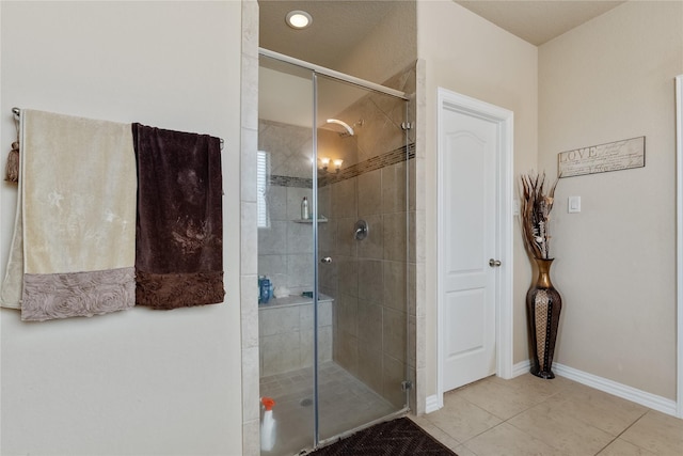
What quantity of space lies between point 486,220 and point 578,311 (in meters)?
1.03

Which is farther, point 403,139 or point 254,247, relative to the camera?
point 403,139

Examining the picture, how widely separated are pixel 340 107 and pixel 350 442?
2.07m

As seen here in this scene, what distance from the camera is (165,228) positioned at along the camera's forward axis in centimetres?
128

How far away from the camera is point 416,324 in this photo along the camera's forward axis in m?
2.00

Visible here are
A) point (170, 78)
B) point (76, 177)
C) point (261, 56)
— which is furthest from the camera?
point (261, 56)

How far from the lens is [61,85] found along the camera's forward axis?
1142 mm

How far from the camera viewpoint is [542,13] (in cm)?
230

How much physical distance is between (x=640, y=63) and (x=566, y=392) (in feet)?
7.91

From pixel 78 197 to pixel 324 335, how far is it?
1.50m

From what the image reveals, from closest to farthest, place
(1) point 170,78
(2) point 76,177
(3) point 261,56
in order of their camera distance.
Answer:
1. (2) point 76,177
2. (1) point 170,78
3. (3) point 261,56

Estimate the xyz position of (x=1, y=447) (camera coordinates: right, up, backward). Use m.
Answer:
(-1.20, -0.77, -1.06)

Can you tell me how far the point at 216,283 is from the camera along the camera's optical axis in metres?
1.37

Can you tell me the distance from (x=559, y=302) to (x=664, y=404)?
31.3 inches

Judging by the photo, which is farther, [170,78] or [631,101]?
[631,101]

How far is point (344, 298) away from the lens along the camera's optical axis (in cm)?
218

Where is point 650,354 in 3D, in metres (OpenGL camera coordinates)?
(2.09, -0.85, -2.04)

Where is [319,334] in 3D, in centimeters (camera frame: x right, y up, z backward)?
(-14, -70, -197)

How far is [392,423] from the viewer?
1916 millimetres

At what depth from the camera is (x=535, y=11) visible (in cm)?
228

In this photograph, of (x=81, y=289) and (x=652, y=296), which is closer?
(x=81, y=289)

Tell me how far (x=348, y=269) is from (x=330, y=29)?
1944 millimetres

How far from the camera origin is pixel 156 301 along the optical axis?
4.13ft
